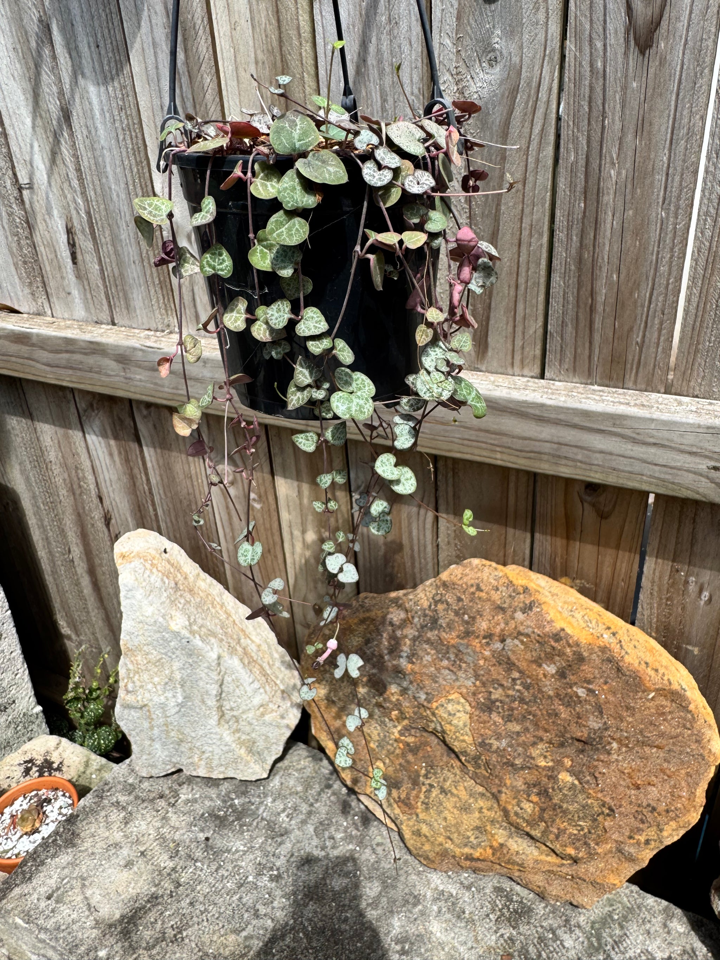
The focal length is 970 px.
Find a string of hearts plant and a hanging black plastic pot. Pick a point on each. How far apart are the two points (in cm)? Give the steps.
String of hearts plant: at (307, 334), depth ≈ 49.0 cm
Hanging black plastic pot: at (326, 275), depth ≈ 49.8 cm
Difference in the image plane ≈ 3.3 cm
Depth difference = 49.8 − 49.0 = 0.8 cm
Straight-line distance = √(difference in the image plane² + depth difference²) = √(3.3² + 0.8²) = 3.4 cm
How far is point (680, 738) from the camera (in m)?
0.631
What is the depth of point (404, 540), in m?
0.728
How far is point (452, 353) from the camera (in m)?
0.514
